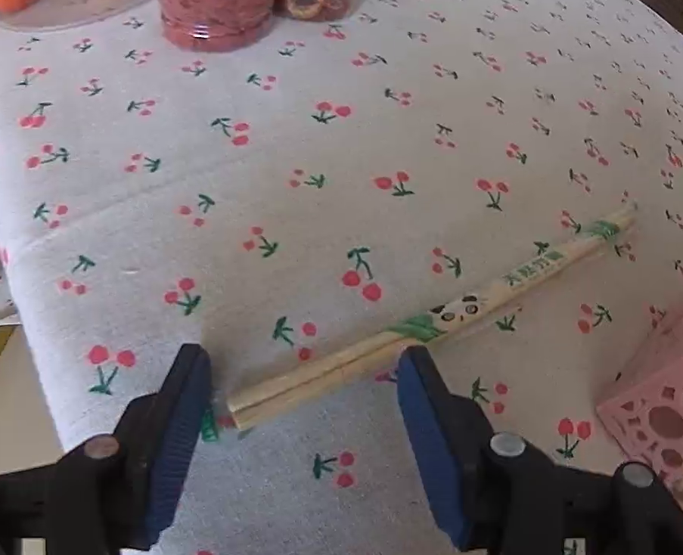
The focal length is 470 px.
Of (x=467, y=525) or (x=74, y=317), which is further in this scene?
(x=74, y=317)

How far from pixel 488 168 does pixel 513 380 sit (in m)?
0.089

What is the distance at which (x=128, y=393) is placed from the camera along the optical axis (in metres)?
0.115

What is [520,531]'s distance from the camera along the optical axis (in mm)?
61

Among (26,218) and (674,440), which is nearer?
(674,440)

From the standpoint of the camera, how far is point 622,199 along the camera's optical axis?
0.630 feet

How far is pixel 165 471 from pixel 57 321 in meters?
0.071

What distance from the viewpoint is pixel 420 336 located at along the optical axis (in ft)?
0.451

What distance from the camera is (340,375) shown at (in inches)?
5.01

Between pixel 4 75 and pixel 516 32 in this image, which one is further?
pixel 516 32

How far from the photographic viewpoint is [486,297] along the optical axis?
15.0cm

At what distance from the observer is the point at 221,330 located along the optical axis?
0.426 feet

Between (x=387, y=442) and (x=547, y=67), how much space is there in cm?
23.2

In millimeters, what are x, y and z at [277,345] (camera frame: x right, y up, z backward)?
(-18, -20, -131)

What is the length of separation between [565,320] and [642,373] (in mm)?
38

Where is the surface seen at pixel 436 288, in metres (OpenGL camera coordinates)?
(0.031, -0.004, -0.150)

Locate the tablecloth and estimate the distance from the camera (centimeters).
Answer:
[398,106], 19.2 centimeters

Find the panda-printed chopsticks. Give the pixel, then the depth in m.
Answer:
(444, 318), 0.144 m

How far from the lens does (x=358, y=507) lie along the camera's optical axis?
0.114 metres
